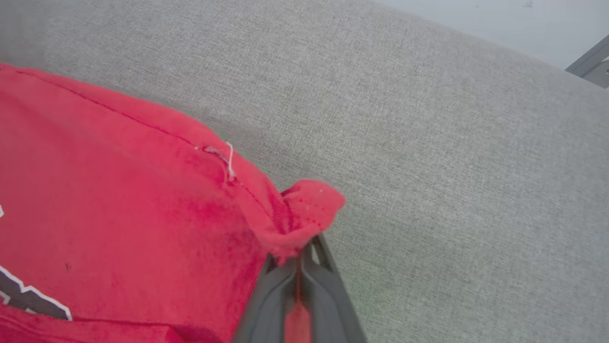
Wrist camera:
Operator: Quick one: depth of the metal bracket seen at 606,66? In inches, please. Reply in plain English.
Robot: In this image, the depth of the metal bracket seen at 606,66 is roughly 15.2in.
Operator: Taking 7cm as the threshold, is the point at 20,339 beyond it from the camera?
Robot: Yes
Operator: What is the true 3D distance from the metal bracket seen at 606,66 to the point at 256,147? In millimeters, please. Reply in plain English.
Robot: The actual distance between the metal bracket seen at 606,66 and the point at 256,147 is close to 504mm.
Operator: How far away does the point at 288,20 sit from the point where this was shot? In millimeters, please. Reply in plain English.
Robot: Measured from the camera, the point at 288,20 is 242mm away.
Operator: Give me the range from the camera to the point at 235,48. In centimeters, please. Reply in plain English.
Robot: Measured from the camera, the point at 235,48 is 22.3cm away.
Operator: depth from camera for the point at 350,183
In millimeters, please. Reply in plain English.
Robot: From the viewpoint of this photo, the point at 350,183 is 191mm away.
